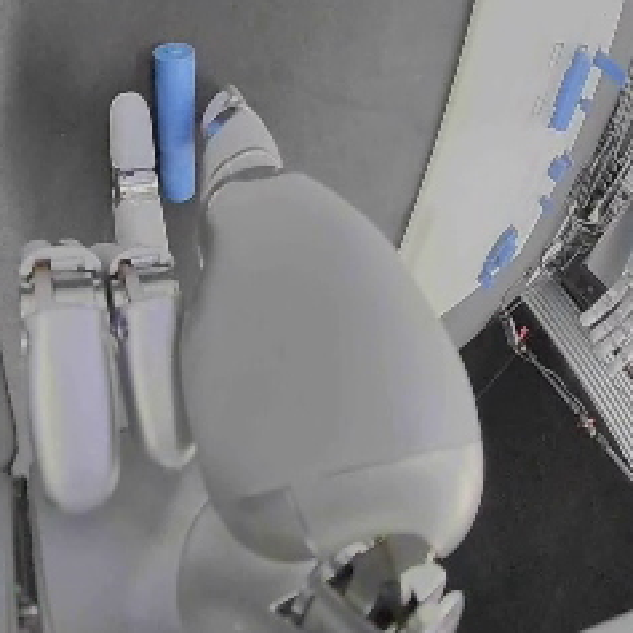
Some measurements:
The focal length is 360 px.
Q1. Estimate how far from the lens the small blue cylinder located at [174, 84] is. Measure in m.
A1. 0.105 metres.

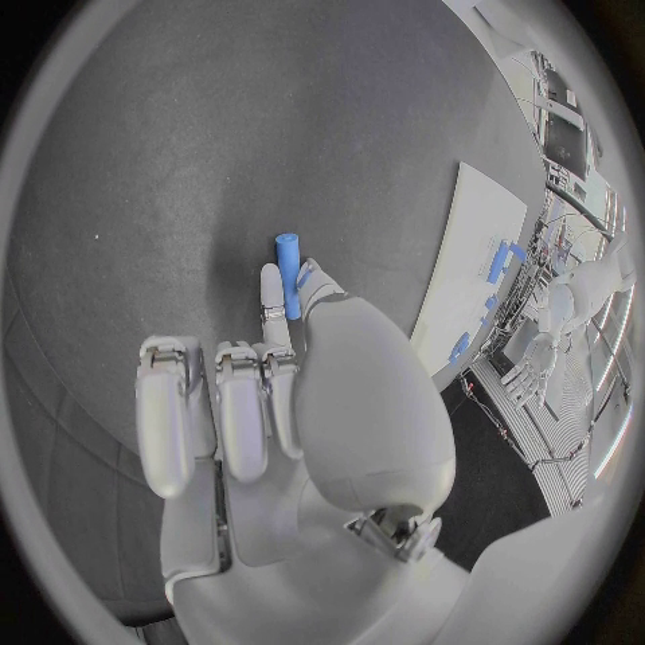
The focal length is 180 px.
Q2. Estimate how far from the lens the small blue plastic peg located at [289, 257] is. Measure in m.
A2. 0.118 metres.

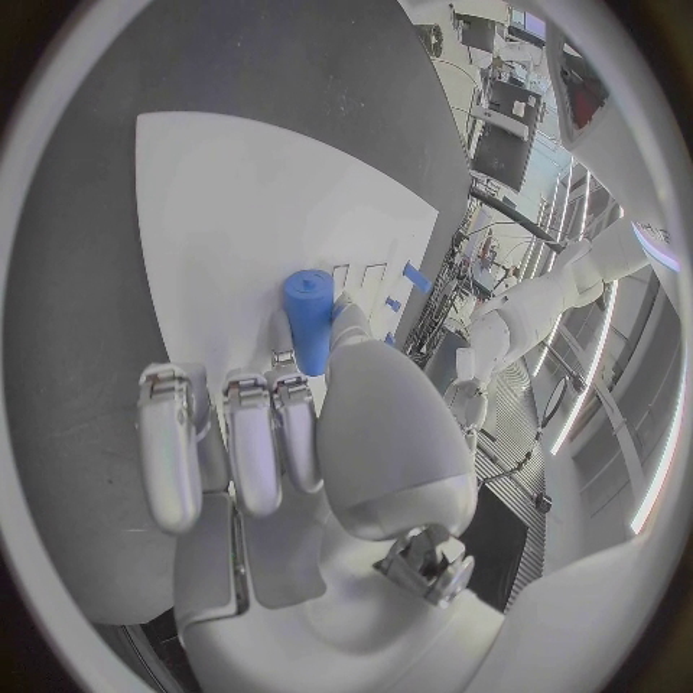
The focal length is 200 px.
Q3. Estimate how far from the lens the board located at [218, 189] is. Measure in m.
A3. 0.067 metres.

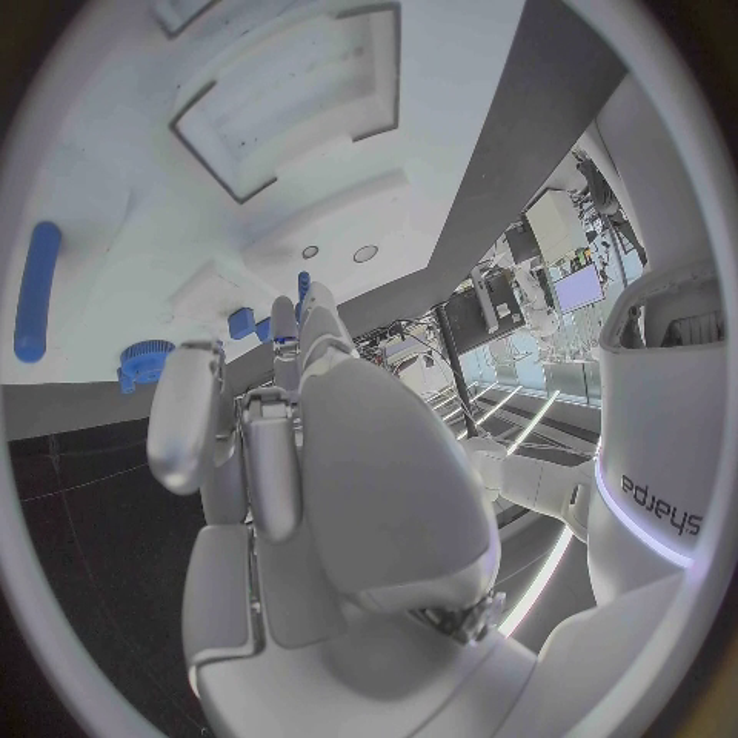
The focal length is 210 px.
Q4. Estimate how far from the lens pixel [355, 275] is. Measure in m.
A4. 0.204 metres.

